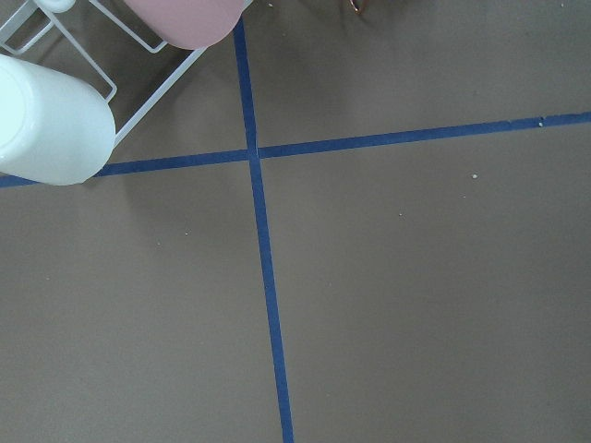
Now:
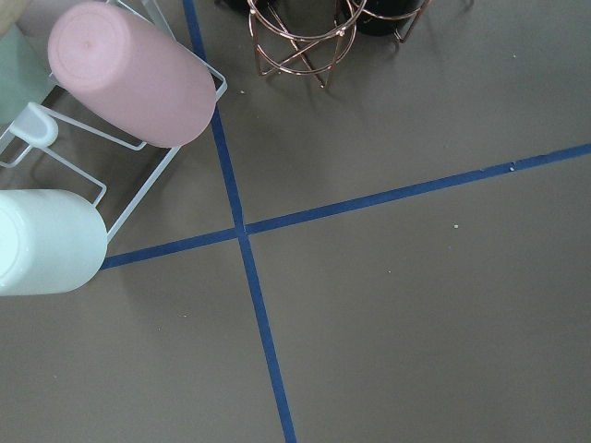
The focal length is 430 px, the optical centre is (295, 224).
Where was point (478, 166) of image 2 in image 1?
[506, 117]
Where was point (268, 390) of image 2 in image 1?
[262, 317]
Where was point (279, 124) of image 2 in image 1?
[305, 45]
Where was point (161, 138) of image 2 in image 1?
[185, 36]
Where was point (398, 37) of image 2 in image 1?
out of view
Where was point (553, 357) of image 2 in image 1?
[549, 319]
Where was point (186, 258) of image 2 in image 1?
[193, 175]
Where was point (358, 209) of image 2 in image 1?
[377, 146]
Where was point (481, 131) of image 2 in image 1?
[515, 80]
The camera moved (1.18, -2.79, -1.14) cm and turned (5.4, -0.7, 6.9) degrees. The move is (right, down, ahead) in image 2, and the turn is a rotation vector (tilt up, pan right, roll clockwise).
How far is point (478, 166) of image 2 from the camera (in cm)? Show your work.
Same point in image 1: (506, 117)
Lens distortion: small
Corrected for the turn = (506, 117) rotated by (-5.4, 0.7, -6.9) degrees = (496, 134)
Parallax in y = 134 - 166 = -32 px
Pixels from centre = 134 - 224 = -90 px
Depth = (focal length * move down - pixels from centre * move ahead) / parallax = (430 * (-2.79) - (-90) * (-1.14)) / (-32) = (-1199.7 - 102.6) / (-32) = -1302.3 / (-32) = 40.7 cm
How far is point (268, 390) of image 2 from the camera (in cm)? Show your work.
Same point in image 1: (262, 317)
Lens distortion: small
Corrected for the turn = (262, 317) rotated by (-5.4, 0.7, -6.9) degrees = (281, 363)
Parallax in y = 363 - 390 = -27 px
Pixels from centre = 363 - 224 = 139 px
Depth = (focal length * move down - pixels from centre * move ahead) / parallax = (430 * (-2.79) - 139 * (-1.14)) / (-27) = (-1199.7 - (-158.46)) / (-27) = -1041.24 / (-27) = 38.6 cm
